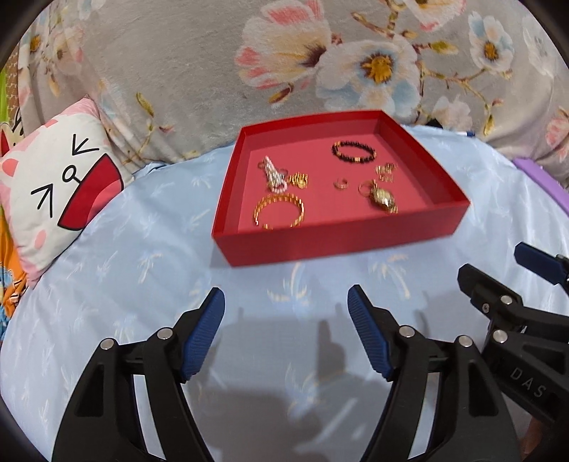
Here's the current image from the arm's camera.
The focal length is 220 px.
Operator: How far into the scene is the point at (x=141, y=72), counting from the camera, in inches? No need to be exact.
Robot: 11 in
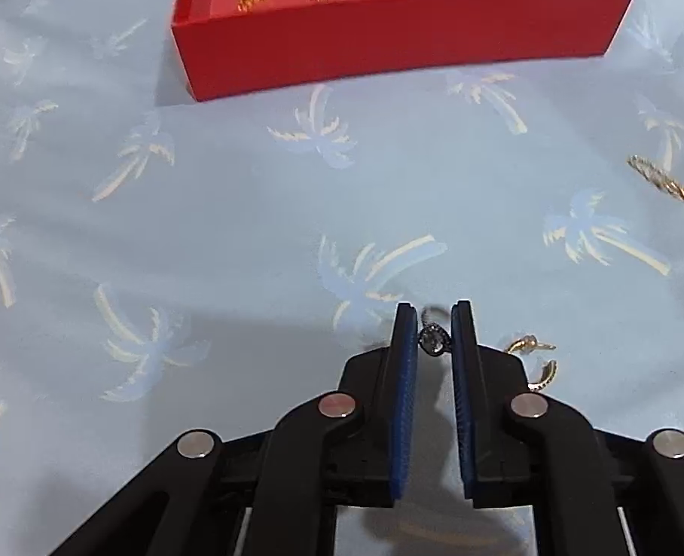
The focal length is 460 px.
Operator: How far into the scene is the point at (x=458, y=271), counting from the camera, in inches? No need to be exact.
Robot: 6 in
